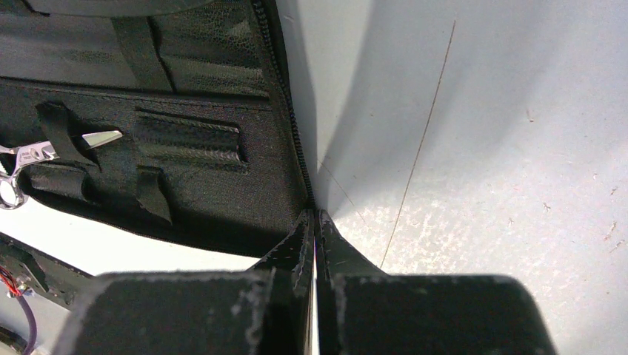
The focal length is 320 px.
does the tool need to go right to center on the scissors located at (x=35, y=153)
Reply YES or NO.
NO

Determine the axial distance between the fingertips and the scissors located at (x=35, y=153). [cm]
4.6

